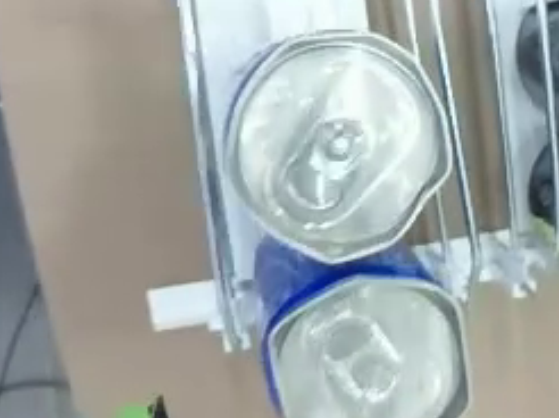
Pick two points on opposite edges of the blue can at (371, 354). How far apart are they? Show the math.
Actual size ≈ 4.9 cm
Endpoints: (262, 354), (466, 354)
Size in the image = 466 - 262 = 204 px
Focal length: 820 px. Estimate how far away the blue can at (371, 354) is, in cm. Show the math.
Depth = focal length × actual size / size in the image = 820 × 4.9 / 204 = 19.7 cm
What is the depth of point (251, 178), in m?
0.178
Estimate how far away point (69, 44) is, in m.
0.302
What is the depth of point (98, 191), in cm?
31.1
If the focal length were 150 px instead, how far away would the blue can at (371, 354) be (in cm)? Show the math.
Depth = focal length × actual size / size in the image = 150 × 4.9 / 204 = 3.6 cm
